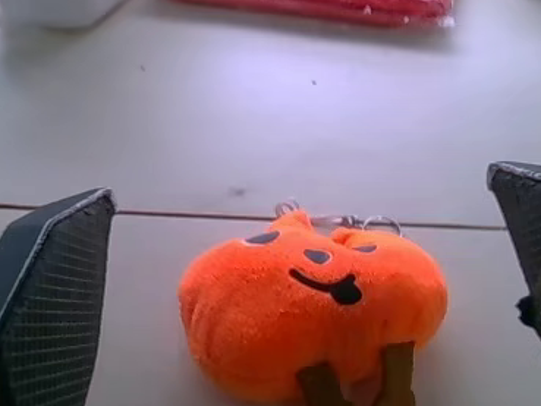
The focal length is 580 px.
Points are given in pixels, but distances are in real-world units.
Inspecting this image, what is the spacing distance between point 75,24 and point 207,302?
290mm

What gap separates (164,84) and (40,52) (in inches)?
3.85

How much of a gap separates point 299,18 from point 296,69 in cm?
6.7

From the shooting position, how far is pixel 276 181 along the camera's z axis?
287 millimetres

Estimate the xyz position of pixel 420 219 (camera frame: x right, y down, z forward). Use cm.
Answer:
(6.8, 0.7, 27.2)

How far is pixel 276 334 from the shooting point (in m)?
0.185

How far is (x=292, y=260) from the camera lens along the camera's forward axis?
19.7cm

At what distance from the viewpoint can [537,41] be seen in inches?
15.77

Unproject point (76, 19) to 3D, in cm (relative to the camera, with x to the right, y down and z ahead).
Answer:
(-14.0, -13.3, 40.5)

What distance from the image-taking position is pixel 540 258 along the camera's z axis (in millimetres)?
89

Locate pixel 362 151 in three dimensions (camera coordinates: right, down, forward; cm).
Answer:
(4.8, -2.7, 30.7)

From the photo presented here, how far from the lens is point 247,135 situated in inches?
12.28

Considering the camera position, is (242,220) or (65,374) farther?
(242,220)

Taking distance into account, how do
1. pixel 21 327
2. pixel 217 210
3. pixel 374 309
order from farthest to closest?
pixel 217 210
pixel 374 309
pixel 21 327

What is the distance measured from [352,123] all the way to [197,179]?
96 millimetres

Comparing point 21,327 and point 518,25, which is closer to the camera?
point 21,327

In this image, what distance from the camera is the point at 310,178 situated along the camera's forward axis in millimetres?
290

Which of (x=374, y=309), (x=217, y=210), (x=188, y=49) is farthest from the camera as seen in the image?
(x=188, y=49)

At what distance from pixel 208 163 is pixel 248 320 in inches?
4.93

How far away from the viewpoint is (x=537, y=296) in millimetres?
90

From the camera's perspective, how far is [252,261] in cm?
19.5

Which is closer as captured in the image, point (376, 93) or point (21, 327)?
point (21, 327)

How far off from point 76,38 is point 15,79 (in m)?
0.056
